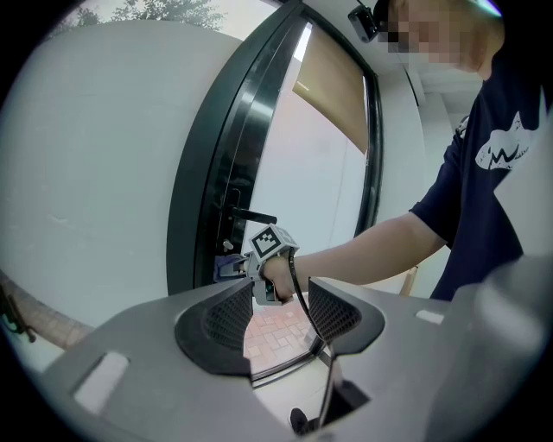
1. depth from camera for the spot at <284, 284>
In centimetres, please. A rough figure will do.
Close to 24 cm.
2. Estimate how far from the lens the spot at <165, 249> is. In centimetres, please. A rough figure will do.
It's roughly 25 cm from the lens.
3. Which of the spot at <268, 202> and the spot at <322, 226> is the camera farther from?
The spot at <322, 226> is the more distant one.
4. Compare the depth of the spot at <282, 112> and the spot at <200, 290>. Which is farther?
The spot at <282, 112> is the more distant one.
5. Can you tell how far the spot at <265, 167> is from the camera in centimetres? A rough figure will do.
Depth: 37 cm.
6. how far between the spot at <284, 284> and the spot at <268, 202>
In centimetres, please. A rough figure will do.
Around 24 cm, point to point.
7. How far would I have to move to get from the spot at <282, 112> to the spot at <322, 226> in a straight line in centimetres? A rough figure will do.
I get 46 cm.
